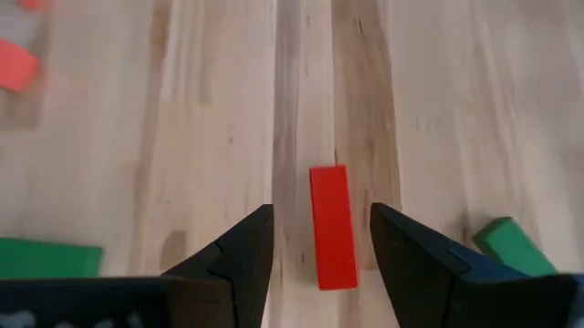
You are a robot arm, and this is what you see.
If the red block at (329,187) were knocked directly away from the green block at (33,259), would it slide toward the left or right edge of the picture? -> Right
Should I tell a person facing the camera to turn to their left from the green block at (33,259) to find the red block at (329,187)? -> Yes
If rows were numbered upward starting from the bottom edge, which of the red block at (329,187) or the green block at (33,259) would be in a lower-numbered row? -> The green block
